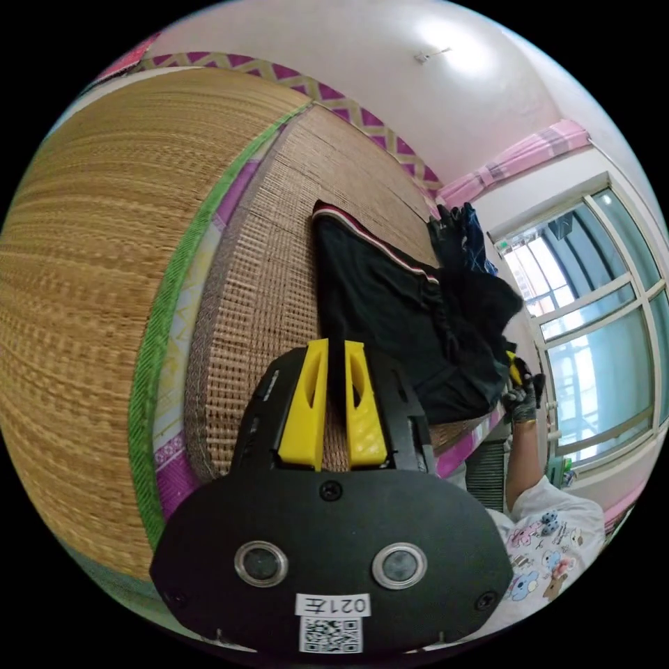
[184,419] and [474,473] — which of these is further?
[474,473]

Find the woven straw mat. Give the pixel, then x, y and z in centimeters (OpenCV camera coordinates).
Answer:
[265,279], at (-6.4, -5.4, 16.1)

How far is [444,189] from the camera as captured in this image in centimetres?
138.6

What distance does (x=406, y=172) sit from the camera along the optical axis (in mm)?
1223

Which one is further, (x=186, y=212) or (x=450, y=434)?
(x=450, y=434)

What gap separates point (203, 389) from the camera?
107mm

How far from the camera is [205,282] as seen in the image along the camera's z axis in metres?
0.13

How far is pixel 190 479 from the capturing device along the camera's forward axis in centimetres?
8.4

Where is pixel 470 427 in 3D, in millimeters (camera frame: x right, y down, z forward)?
(309, 202, 370)

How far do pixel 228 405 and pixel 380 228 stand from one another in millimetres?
393

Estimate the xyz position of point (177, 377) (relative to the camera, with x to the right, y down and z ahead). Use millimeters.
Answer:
(-102, 23, 99)

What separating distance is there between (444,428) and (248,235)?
0.39 m

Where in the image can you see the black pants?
[376,313]

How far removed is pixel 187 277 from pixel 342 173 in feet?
1.39

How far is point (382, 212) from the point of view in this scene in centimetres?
39.8

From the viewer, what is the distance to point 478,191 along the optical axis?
1.17 metres

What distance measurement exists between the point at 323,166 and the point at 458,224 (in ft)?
1.45

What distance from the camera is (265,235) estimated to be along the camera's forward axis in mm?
174

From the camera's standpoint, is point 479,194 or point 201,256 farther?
point 479,194
